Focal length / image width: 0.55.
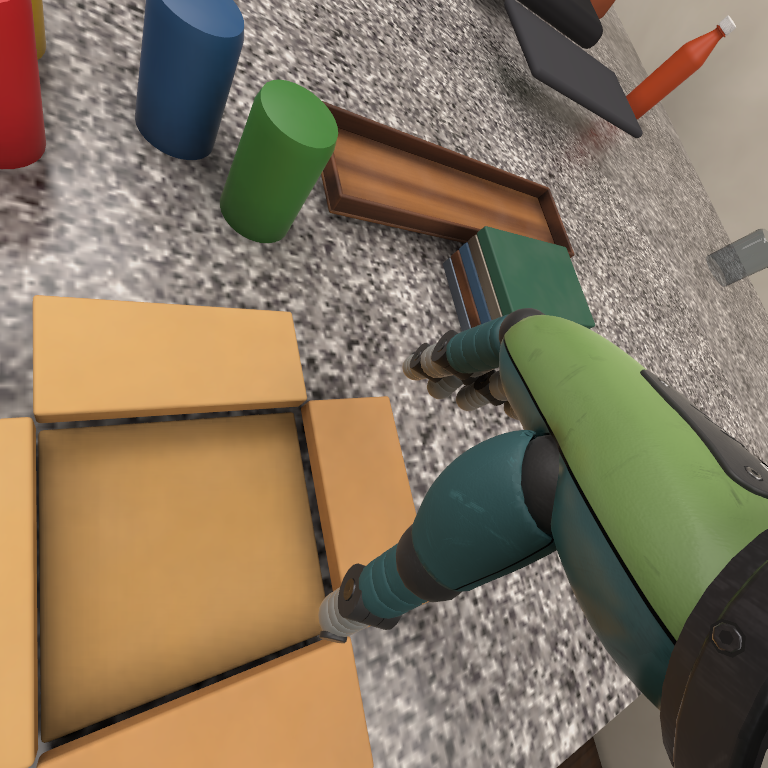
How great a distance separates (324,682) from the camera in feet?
0.700

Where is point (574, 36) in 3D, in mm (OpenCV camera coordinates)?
(353, -645, 807)

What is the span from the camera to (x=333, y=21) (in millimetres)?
468

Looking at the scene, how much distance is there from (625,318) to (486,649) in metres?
0.479

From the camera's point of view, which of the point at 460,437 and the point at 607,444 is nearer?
the point at 607,444

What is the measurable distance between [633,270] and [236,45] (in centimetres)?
62.7

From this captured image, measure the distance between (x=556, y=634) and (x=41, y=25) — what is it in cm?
54.2

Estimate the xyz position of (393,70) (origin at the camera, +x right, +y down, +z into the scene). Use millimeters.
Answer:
(11, -359, 499)

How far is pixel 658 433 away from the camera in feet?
0.265

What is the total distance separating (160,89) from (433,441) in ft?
0.963

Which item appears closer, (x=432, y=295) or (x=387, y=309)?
(x=387, y=309)

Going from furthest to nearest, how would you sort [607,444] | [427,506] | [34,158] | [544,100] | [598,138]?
1. [598,138]
2. [544,100]
3. [34,158]
4. [427,506]
5. [607,444]

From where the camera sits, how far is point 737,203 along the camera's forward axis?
1228 millimetres

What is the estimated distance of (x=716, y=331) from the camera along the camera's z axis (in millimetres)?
772

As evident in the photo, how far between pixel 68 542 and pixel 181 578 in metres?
0.053

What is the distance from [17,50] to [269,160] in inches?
4.61

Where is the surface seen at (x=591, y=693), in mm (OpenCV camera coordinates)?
(161, 240, 337)

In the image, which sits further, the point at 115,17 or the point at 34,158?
the point at 115,17

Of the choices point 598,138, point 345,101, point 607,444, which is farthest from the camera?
point 598,138

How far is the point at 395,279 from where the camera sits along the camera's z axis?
381 millimetres

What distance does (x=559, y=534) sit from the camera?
84mm

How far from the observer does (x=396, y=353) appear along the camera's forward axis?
1.153ft

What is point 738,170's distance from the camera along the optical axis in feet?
4.018
